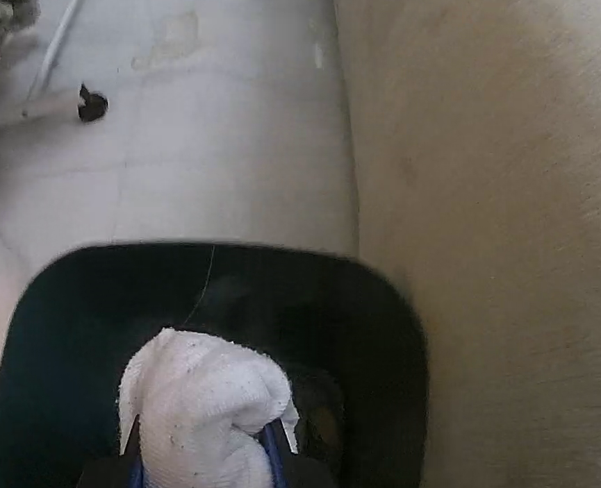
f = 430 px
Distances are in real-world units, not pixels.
The segment joining the spot at 433,365 and the spot at 130,186 has a length of 49 cm.
The segment joining the spot at 558,273 and the spot at 332,194 has a length of 44 cm.
The segment joining the spot at 181,452 and the spot at 45,119 has a length of 72 cm.
From the viewpoint of this photo, the spot at 130,186 is 55 cm away.
In camera coordinates, the spot at 181,452 has a depth of 8 cm.
From the viewpoint of this photo, the spot at 45,119 is 62 cm away.
The camera sees the spot at 433,365 at a depth of 16 cm.
